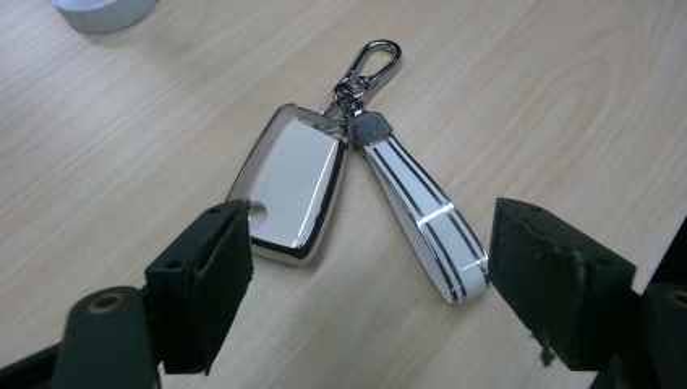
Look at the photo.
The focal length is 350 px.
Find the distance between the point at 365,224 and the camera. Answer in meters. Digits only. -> 0.149
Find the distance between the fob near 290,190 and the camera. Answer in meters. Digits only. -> 0.144
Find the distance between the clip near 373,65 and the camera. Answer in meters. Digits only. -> 0.188
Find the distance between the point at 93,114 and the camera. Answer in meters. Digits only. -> 0.185
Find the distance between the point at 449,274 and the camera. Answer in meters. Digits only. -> 0.119
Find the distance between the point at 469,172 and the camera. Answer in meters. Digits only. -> 0.156
